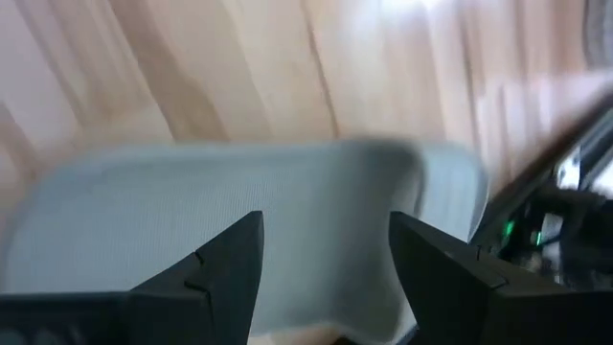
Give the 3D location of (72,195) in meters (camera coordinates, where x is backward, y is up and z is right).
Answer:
(-0.114, -0.009, -0.086)

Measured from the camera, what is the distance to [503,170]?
10.61 inches

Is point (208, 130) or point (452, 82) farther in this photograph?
point (452, 82)

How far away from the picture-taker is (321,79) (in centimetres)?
16.3

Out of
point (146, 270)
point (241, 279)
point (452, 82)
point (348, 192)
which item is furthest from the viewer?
point (452, 82)

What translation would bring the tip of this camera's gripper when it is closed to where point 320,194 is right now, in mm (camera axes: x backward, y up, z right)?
(-63, 5, -2)

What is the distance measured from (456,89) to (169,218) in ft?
0.668

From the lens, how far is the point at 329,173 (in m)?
0.173

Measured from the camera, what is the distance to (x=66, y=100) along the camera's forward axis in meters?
0.110

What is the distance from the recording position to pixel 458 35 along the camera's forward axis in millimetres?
214

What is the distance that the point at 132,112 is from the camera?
121mm

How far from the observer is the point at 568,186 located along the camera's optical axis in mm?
253

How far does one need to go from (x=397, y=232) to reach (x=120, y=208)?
0.106 metres

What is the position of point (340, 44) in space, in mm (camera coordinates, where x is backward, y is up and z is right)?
(-165, 66, 19)

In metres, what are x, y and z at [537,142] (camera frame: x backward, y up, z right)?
(-0.295, 0.026, 0.222)

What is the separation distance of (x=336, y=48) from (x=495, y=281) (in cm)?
13.5

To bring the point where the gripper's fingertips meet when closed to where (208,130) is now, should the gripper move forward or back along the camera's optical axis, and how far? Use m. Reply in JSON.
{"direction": "forward", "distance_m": 0.028}

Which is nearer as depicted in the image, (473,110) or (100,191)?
(100,191)

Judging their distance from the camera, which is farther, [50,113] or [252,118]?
[252,118]

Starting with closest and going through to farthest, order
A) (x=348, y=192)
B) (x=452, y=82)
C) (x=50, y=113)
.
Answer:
(x=50, y=113) → (x=348, y=192) → (x=452, y=82)

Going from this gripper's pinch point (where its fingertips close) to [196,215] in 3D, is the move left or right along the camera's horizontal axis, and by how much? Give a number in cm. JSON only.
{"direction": "left", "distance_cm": 5.9}

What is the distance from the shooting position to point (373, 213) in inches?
7.49

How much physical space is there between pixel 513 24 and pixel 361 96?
0.557 ft

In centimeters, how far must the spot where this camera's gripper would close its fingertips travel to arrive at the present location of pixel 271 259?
6.6

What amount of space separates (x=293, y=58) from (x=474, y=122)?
0.161m

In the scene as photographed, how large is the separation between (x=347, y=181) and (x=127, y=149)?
111 millimetres

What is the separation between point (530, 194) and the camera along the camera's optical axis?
269 mm
